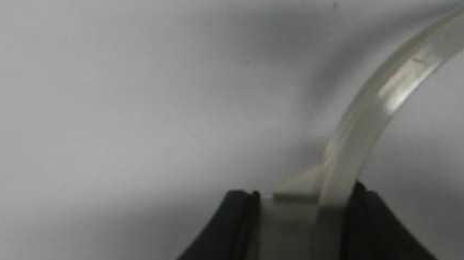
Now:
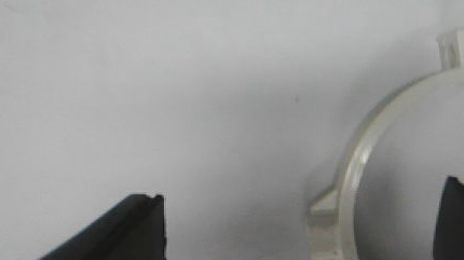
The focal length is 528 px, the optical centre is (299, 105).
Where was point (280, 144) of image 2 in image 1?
[312, 61]
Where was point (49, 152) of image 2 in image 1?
[28, 48]
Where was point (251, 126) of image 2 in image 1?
[279, 37]
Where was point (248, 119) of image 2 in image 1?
[276, 28]
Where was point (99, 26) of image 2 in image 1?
out of view
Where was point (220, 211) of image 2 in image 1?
[235, 137]
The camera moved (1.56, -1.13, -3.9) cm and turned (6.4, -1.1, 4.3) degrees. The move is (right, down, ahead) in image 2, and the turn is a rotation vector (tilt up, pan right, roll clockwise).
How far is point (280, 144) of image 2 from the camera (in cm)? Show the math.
Match in image 1: (312, 61)
Lens distortion: small
Corrected for the turn = (312, 61) rotated by (-6.4, 1.1, -4.3) degrees = (321, 119)
Disparity in x = 321 − 280 = 41 px
Pixels from centre = 321 − 299 = 22 px
Depth = (focal length × move right − pixels from centre × move ahead) / disparity = (528 × 1.56 − 22 × (-3.9)) / 41 = (823.68 − (-85.8)) / 41 = 909.48 / 41 = 22.2 cm
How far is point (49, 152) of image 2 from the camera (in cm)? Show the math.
Match in image 1: (28, 48)
Lens distortion: small
Corrected for the turn = (28, 48) rotated by (-6.4, 1.1, -4.3) degrees = (40, 127)
Disparity in y = 127 − 152 = -25 px
Pixels from centre = 127 − 105 = 22 px
Depth = (focal length × move down − pixels from centre × move ahead) / disparity = (528 × (-1.13) − 22 × (-3.9)) / (-25) = (-596.64 − (-85.8)) / (-25) = -510.84 / (-25) = 20.4 cm
